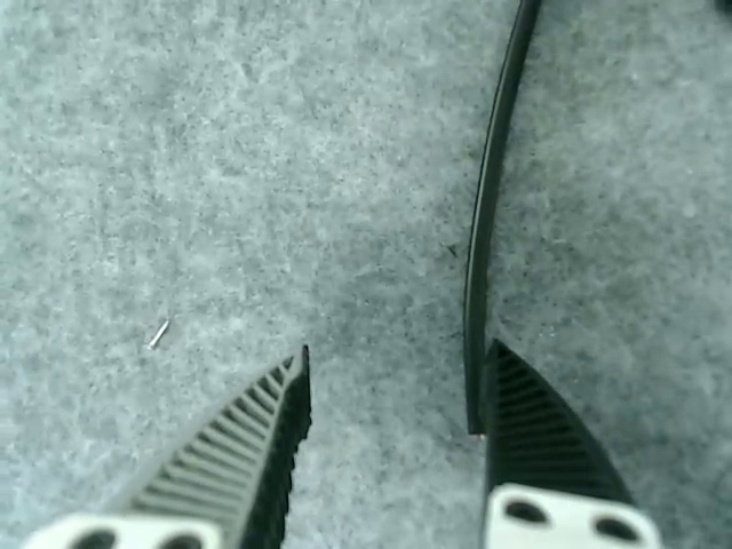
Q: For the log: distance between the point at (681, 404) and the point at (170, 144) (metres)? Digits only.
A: 0.16
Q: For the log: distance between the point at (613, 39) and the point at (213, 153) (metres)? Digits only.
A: 0.11
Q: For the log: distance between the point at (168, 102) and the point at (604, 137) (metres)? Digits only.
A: 0.12
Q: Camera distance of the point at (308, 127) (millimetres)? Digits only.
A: 146
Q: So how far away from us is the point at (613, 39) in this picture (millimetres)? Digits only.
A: 138
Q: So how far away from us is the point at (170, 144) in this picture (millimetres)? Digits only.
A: 150
